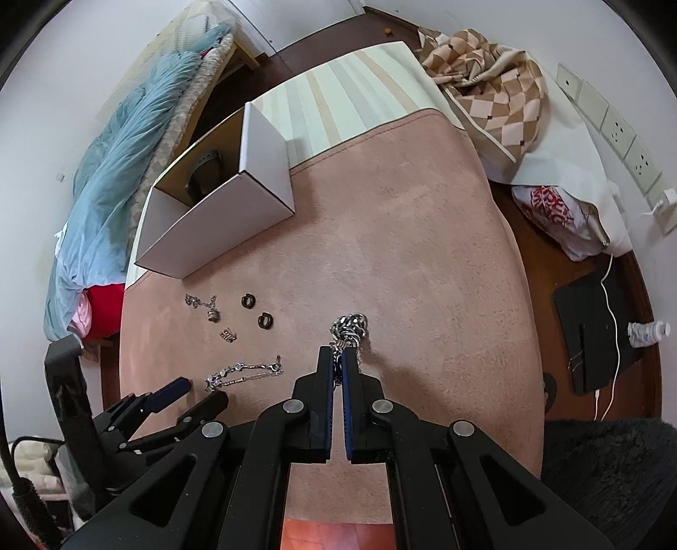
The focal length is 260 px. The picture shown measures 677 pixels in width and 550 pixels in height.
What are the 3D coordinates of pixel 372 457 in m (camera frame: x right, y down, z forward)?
(0.010, 0.048, 0.063)

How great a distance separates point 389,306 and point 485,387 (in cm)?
8.2

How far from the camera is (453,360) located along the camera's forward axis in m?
0.143

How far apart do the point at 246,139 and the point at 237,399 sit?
220 mm

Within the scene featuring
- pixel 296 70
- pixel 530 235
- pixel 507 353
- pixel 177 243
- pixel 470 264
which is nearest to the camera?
pixel 507 353

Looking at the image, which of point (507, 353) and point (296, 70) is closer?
point (507, 353)

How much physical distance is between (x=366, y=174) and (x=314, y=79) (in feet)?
0.780

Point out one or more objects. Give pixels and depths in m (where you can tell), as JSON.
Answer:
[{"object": "dark fuzzy cushion", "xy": [609, 478]}, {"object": "checked cloth", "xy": [487, 71]}, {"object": "mat", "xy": [402, 236], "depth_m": 0.178}, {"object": "thick silver curb chain", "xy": [349, 328]}, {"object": "blue duvet", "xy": [114, 169]}, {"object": "striped cloth", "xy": [351, 93], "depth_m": 0.247}]

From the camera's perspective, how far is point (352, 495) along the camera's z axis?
0.142 meters

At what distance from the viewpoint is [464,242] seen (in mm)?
158

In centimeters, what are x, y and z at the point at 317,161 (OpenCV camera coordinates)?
(-1.9, -12.4, 23.5)

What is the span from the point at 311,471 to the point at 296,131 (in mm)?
339

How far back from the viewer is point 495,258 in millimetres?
146

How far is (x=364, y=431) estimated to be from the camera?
67 millimetres

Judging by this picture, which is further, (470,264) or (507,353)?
(470,264)

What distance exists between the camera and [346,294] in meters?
0.185

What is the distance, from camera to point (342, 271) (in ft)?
0.628

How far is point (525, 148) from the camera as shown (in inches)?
15.61
